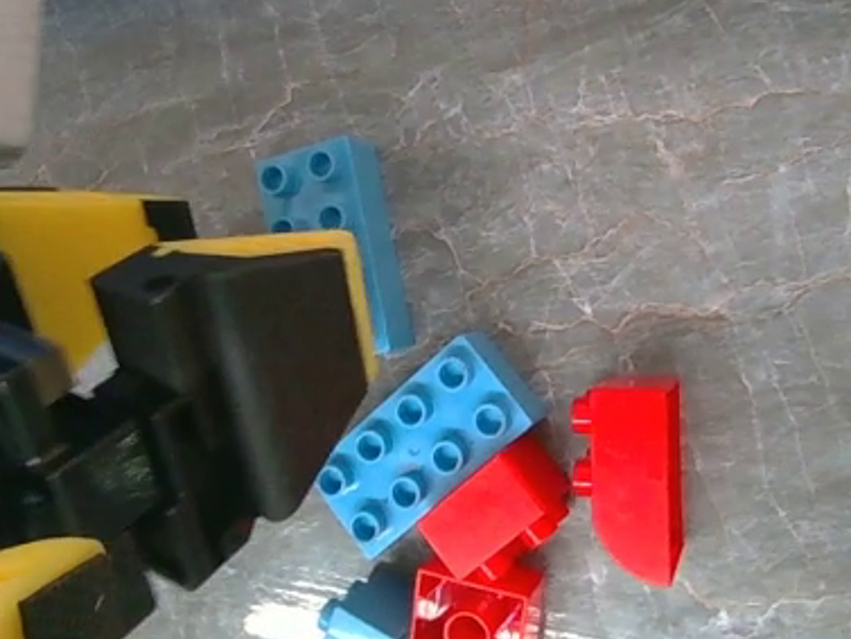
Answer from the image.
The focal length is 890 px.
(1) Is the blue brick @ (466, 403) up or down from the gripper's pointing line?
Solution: It's down.
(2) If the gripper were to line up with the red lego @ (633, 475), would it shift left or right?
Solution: Right.
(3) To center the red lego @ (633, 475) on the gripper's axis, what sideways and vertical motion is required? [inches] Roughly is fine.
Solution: You'd move 1 in right and 3 in down.
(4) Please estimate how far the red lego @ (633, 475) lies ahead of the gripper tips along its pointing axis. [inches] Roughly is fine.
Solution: Roughly 4 in ahead of the tips.
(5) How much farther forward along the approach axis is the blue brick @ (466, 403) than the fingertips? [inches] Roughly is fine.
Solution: About 5 in, forward only.
